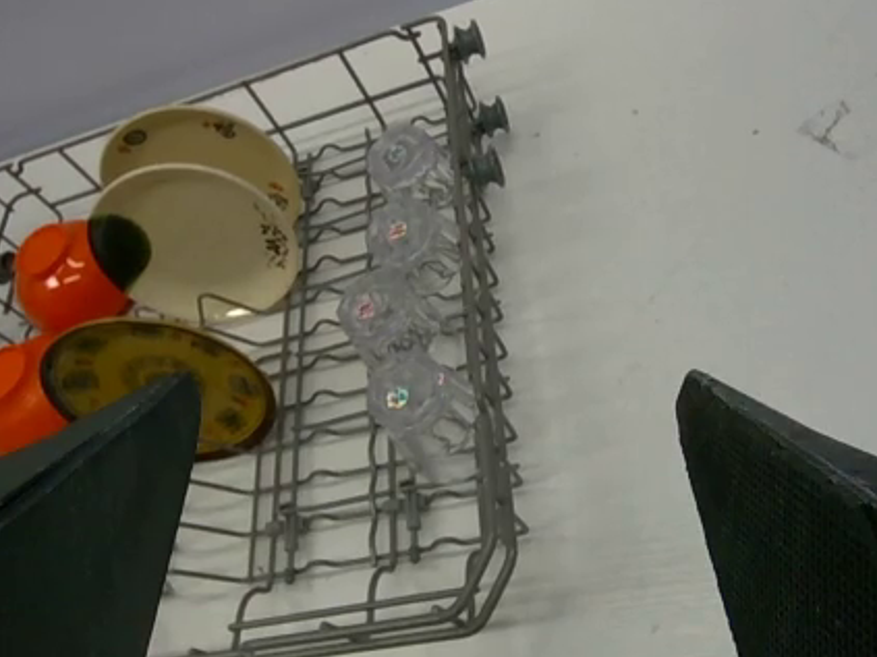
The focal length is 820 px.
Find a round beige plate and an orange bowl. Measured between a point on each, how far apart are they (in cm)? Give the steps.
Round beige plate: pixel (177, 135), depth ≈ 60.2 cm
Orange bowl: pixel (15, 411), depth ≈ 59.3 cm
Difference across the image ≈ 23.4 cm
Depth difference = 60.2 − 59.3 = 0.9 cm
Distance = √(difference across the image² + depth difference²) = √(23.4² + 0.9²) = 23.4 cm
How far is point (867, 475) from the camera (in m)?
0.094
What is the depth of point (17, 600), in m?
0.088
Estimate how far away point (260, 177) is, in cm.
62.7
